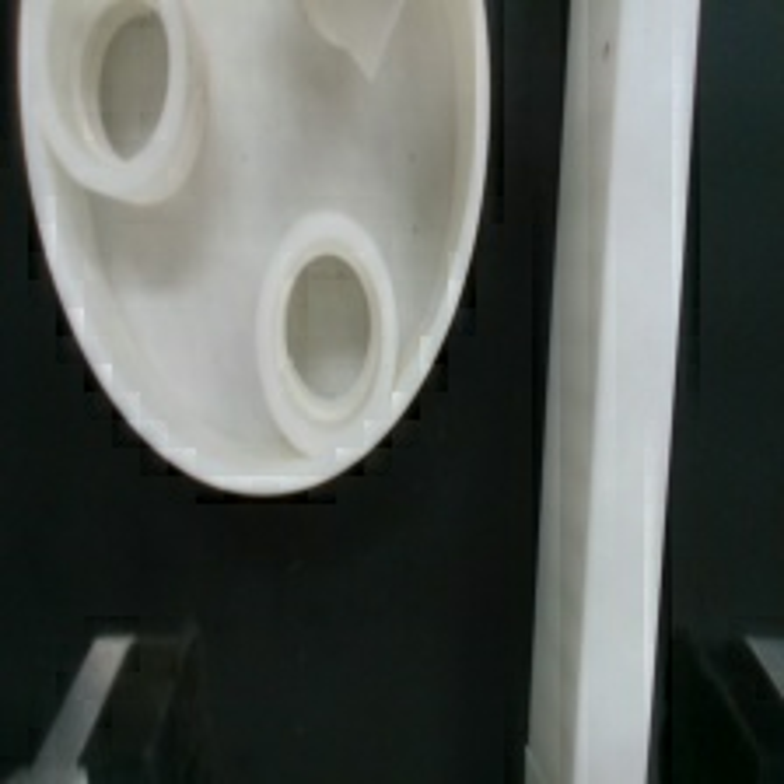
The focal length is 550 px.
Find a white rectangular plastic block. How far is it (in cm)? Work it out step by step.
Position in the image: (631, 78)
Opposite edges: (552, 388), (671, 395)
Span in the image = √((671 − 552)² + (395 − 388)²) = 119 px
True span ≈ 3.1 cm
Depth = focal length × true span / span in the image = 550 × 3.1 / 119 = 14.3 cm
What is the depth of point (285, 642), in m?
0.160
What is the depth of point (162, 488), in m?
0.153
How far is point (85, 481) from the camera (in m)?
0.150
